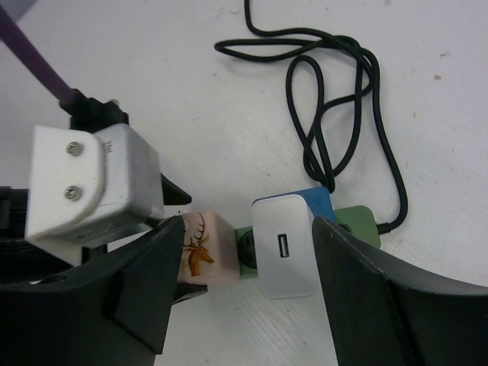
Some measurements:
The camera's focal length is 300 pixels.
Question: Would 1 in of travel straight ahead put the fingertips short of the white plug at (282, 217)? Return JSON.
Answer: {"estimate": false}

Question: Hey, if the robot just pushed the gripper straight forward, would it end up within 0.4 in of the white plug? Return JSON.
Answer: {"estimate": false}

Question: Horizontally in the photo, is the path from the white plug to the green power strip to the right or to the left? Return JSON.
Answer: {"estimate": "right"}

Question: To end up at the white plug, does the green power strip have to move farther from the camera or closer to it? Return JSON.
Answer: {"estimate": "closer"}

